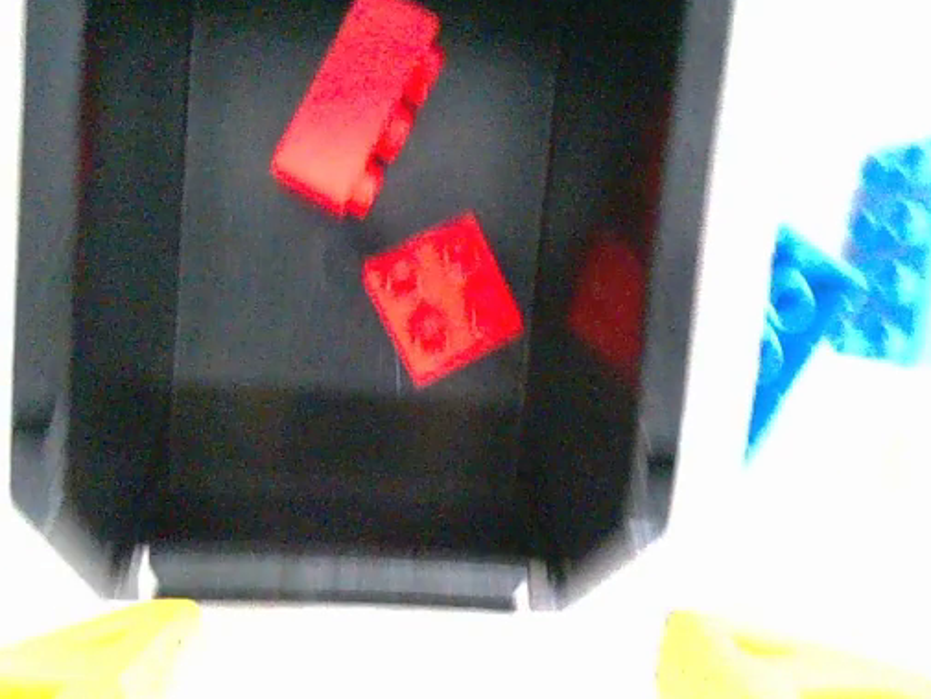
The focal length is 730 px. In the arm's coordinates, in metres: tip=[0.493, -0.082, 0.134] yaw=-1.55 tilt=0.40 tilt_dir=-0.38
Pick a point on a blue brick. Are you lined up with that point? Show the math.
Blue brick: at (928, 209)
Going straight down, the gripper lands at: (366, 459)
Offset right in the picture ≈ 0.146 m
Offset up in the picture ≈ 0.070 m
Picture right, in the arm's axes = (cos(yaw), sin(yaw)) = (cos(-1.55), sin(-1.55)) = (0.021, -1.000)
Picture up, in the arm's axes = (-sin(yaw), cos(yaw)) = (1.000, 0.021)
Move = offset right × picture right + offset up × picture up = 0.146 × (0.021, -1.000) + 0.070 × (1.000, 0.021) = (0.073, -0.145) m
Target = tip + move = (0.493, -0.082) + (0.073, -0.145) = (0.566, -0.227) m
Length of the move = √(0.073² + (-0.145)²) = 0.162 m
Lined up (within 0.02 m)? 0.162 ≥ 0.02, so no
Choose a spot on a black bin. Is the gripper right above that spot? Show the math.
Black bin: at (223, 421)
Going straight down, the gripper lands at: (366, 459)
Offset right in the picture ≈ -0.039 m
Offset up in the picture ≈ 0.012 m
Picture right, in the arm's axes = (cos(yaw), sin(yaw)) = (cos(-1.55), sin(-1.55)) = (0.021, -1.000)
Picture up, in the arm's axes = (-sin(yaw), cos(yaw)) = (1.000, 0.021)
Move = offset right × picture right + offset up × picture up = -0.039 × (0.021, -1.000) + 0.012 × (1.000, 0.021) = (0.011, 0.039) m
Target = tip + move = (0.493, -0.082) + (0.011, 0.039) = (0.504, -0.043) m
Length of the move = √(0.011² + 0.039²) = 0.041 m
Lined up (within 0.02 m)? 0.041 ≥ 0.02, so no
